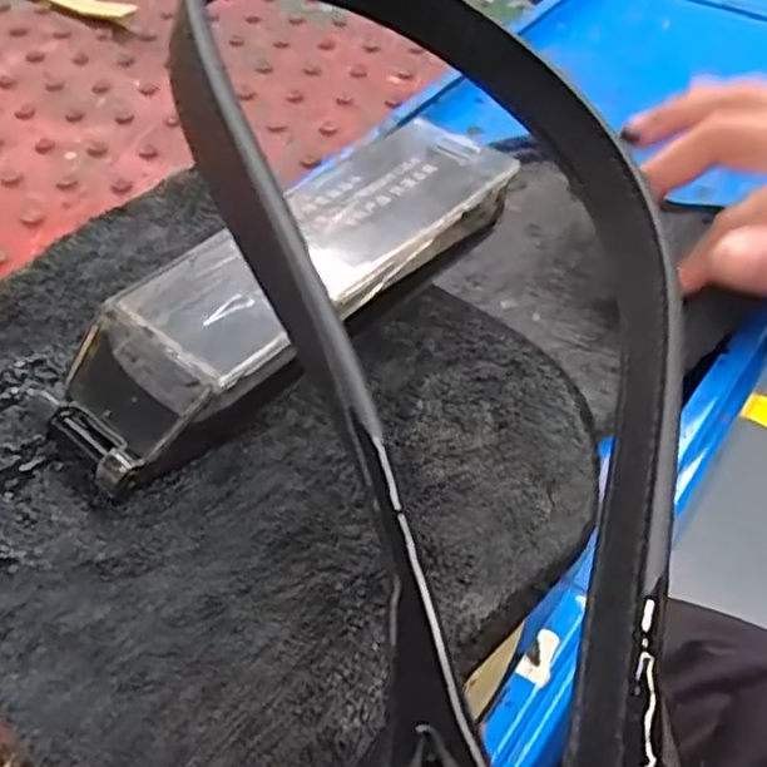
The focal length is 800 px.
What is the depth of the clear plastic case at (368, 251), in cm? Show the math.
Endpoints: (64, 434), (516, 159)
True size ≈ 14.6 cm
Apparent size = √((516 − 64)² + (434 − 159)²) = 529 px
Depth = focal length × true size ÷ apparent size = 800 × 14.6 ÷ 529 = 22.1 cm
